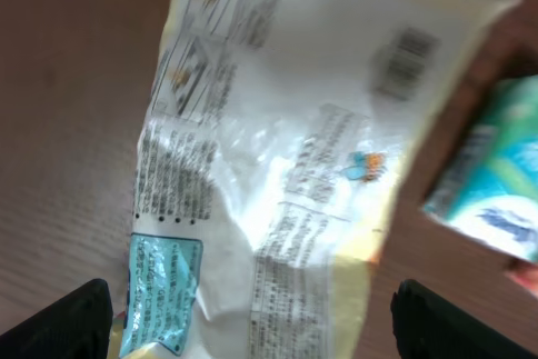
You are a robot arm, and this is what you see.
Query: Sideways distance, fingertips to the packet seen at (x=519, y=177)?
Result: That's 0.118 metres to the right.
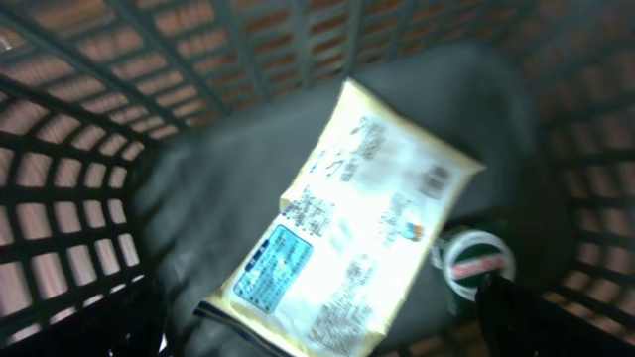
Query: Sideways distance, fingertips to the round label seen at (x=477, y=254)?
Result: That's 0.128 metres to the right.
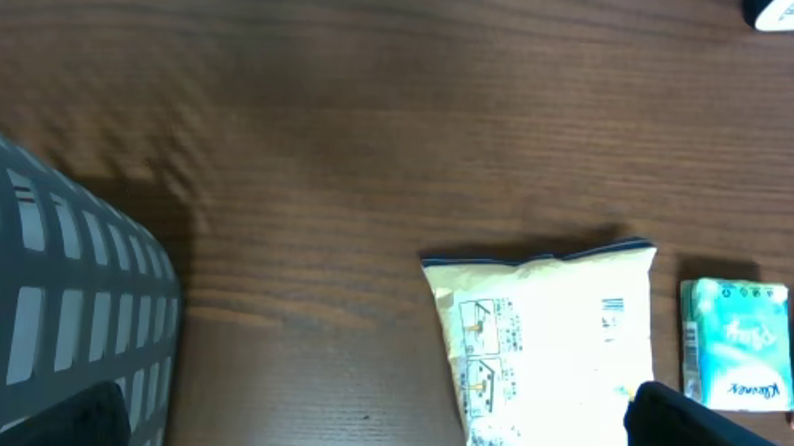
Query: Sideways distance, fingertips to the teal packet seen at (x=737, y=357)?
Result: That's 0.207 metres to the right.
